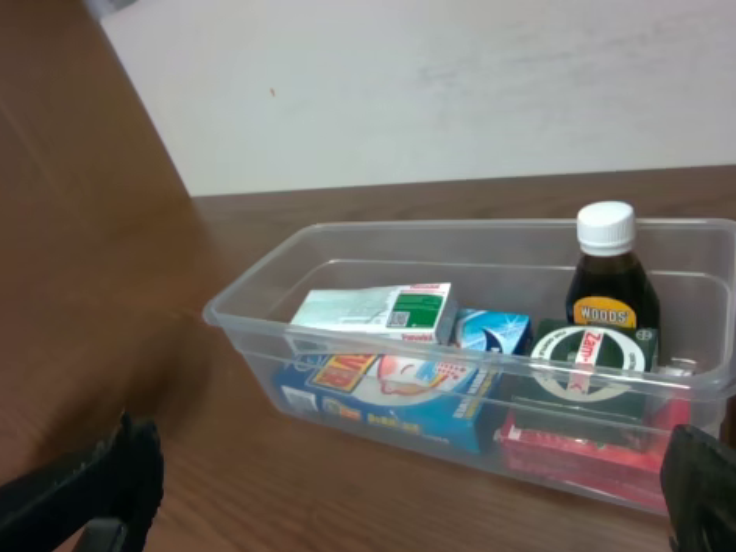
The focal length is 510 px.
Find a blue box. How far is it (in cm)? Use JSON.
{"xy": [379, 390], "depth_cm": 29.8}
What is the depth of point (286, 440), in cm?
35.9
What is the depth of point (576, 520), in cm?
25.2
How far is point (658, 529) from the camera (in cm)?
23.7
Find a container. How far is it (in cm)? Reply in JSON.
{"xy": [504, 259], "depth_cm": 35.0}
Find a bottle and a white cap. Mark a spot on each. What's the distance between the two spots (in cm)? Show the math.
Bottle: at (612, 301), depth ≈ 28.5 cm
White cap: at (605, 220), depth ≈ 27.2 cm
Offset across the image ≈ 4.5 cm
Depth offset = 28.5 - 27.2 = 1.3 cm
Straight-line distance = √(offset across the image² + depth offset²) = √(4.5² + 1.3²) = 4.7 cm
